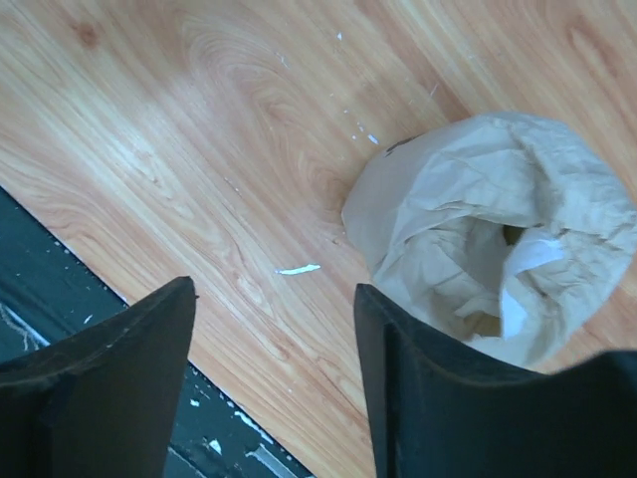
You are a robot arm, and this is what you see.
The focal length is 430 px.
[INFO] the spot at column 21, row 333 camera depth: 29.7 centimeters
[INFO] closer one (the spot at column 125, row 198, the spot at column 116, row 446): the spot at column 116, row 446
[INFO] the spot at column 419, row 350 camera distance: 8.5 centimeters
[INFO] camera depth of the spot at column 344, row 335: 33.2 centimeters
[INFO] real distance the spot at column 306, row 306 to the spot at column 21, row 333: 21.0 centimeters
[INFO] the spot at column 306, row 306 depth estimate: 32.3 centimeters
